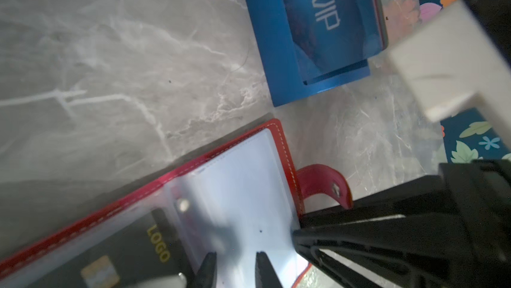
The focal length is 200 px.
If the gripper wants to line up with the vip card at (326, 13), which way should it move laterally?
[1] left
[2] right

2

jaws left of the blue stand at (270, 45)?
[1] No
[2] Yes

2

